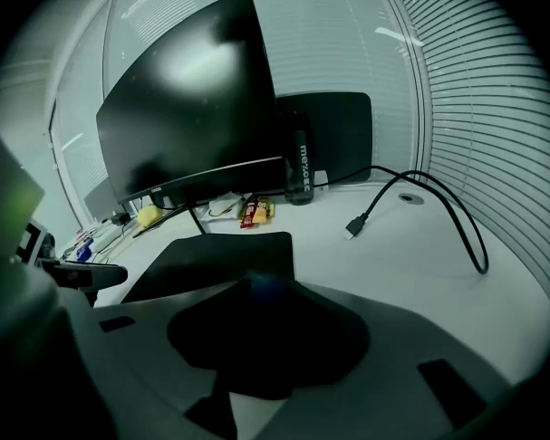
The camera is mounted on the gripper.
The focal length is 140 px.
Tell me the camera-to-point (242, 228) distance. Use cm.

26.2cm

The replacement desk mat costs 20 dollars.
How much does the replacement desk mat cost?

The replacement desk mat costs 20 dollars.

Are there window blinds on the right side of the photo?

Yes, there are blinds.

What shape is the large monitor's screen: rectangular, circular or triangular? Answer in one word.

Rectangular

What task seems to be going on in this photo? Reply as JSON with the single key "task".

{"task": "possibly handling a black cable on a white desk"}

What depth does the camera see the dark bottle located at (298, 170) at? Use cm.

27.1cm

